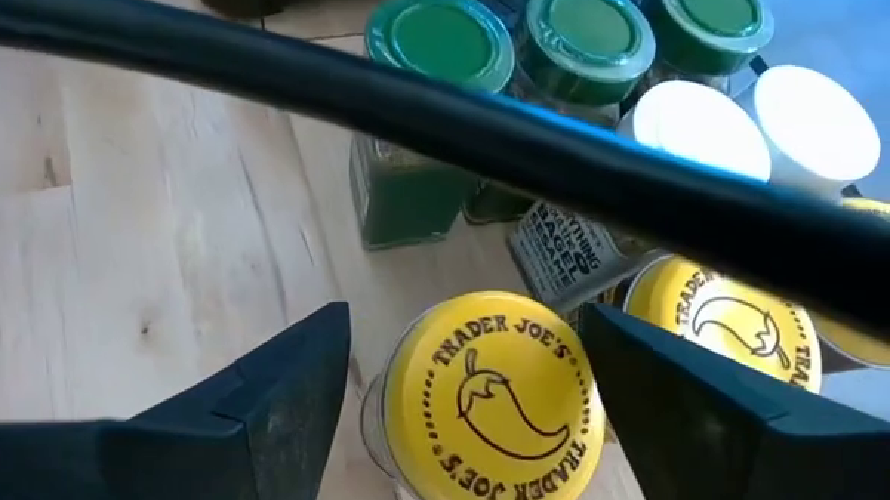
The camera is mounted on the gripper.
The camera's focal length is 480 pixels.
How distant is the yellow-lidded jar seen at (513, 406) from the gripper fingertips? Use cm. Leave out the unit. 2.1
